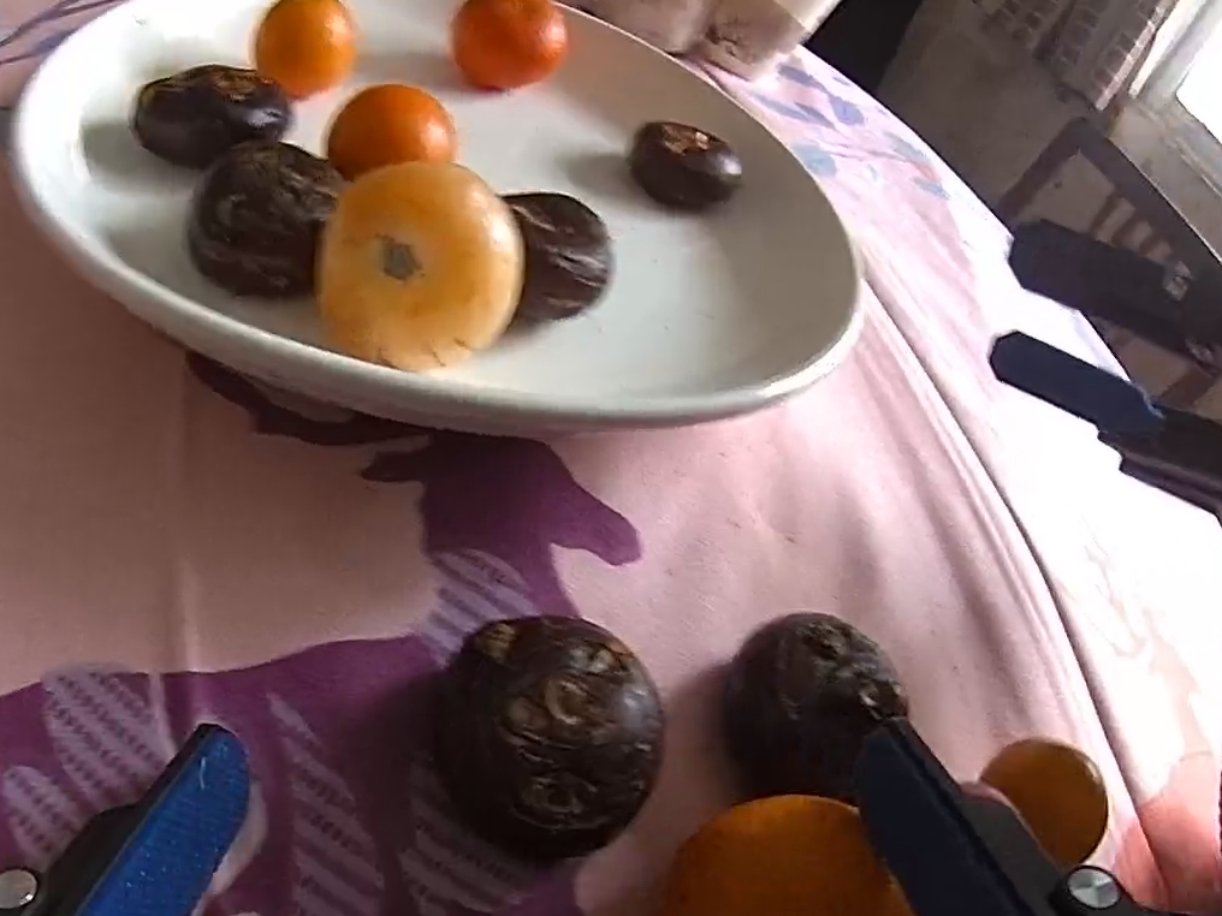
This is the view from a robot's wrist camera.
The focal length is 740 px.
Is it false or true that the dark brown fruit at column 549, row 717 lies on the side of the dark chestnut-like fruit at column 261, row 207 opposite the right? false
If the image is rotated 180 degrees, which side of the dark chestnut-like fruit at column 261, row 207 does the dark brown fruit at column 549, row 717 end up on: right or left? left
